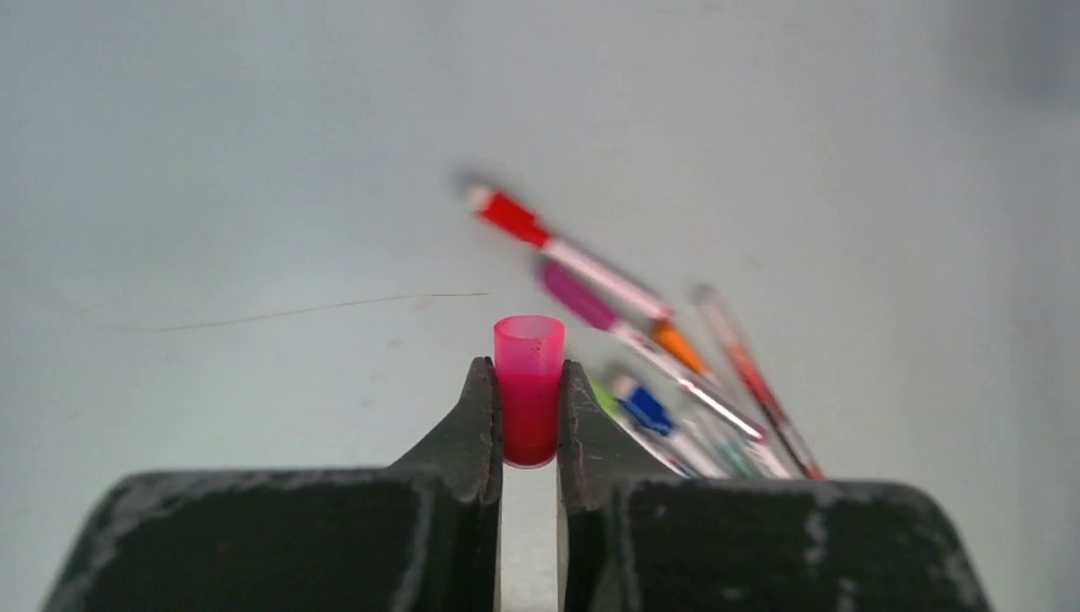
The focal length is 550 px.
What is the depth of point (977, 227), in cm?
35.9
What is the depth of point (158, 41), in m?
0.20
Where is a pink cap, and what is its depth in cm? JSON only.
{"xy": [530, 334], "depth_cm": 12.3}
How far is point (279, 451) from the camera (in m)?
0.21
